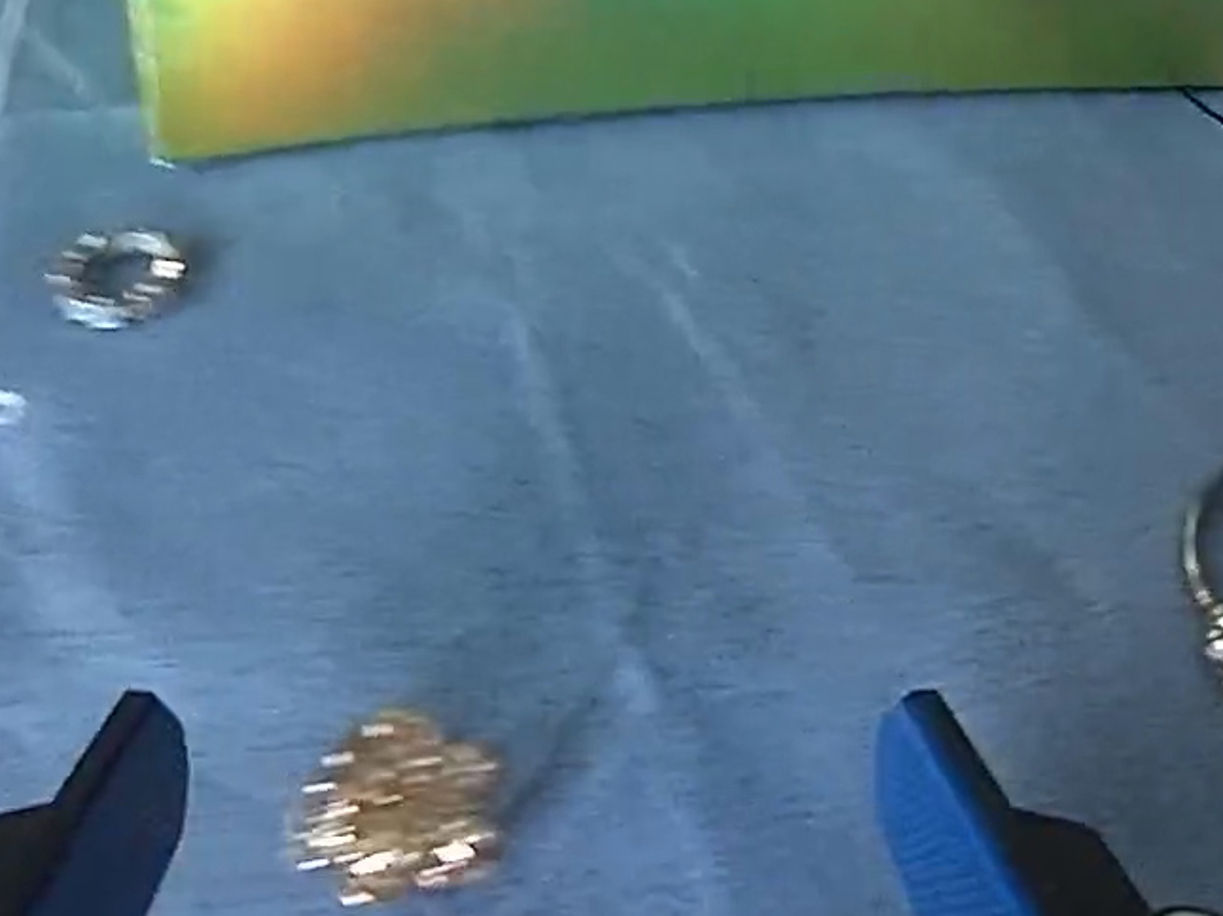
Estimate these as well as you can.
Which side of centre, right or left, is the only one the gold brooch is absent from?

right

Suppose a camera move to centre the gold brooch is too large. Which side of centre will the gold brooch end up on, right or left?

right

